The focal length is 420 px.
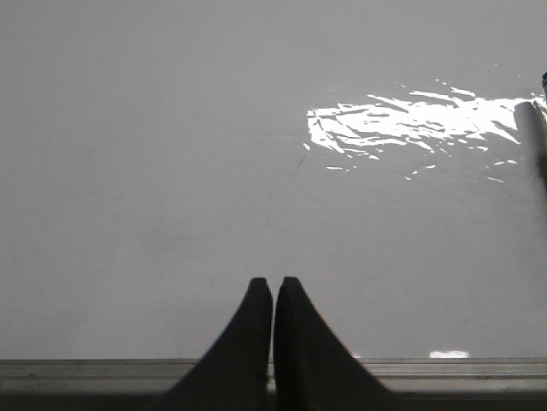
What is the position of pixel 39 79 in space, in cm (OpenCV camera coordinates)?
(-17.6, -8.2, 31.9)

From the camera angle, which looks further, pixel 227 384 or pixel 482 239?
pixel 482 239

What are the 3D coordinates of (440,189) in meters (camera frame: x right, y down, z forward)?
(0.111, 0.001, 0.282)

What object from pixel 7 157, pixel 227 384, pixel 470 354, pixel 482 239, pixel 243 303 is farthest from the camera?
pixel 7 157

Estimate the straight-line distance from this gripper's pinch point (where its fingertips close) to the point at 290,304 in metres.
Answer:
0.02

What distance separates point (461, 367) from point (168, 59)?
28.6cm

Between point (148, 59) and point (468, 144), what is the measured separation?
24.1 cm

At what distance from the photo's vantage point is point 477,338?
251 mm

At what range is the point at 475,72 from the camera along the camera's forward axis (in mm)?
311

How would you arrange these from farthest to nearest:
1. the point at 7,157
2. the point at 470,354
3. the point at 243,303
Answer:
the point at 7,157 > the point at 470,354 > the point at 243,303

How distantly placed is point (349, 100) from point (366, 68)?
0.03 meters

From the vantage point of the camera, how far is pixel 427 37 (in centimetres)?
32.3

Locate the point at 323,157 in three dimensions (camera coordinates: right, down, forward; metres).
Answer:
(0.034, -0.022, 0.292)

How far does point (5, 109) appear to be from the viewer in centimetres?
30.9

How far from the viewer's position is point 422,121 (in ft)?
0.98

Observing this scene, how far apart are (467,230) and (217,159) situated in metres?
0.17

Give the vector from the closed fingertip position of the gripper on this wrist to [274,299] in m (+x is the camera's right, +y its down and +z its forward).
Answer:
(0.001, 0.027, 0.112)

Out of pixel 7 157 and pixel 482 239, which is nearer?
pixel 482 239

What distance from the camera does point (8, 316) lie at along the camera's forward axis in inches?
10.22

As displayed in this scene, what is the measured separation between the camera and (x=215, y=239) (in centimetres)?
27.2

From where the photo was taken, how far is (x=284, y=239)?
0.27 meters

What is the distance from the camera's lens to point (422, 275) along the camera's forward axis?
264 mm

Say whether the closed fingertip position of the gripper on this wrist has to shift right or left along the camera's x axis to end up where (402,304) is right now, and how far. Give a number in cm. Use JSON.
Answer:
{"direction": "right", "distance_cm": 7.9}

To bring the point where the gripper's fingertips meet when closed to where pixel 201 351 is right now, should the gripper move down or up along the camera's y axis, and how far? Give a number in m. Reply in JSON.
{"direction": "down", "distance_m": 0.062}

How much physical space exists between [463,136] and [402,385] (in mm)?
168

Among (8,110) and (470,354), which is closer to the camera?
(470,354)
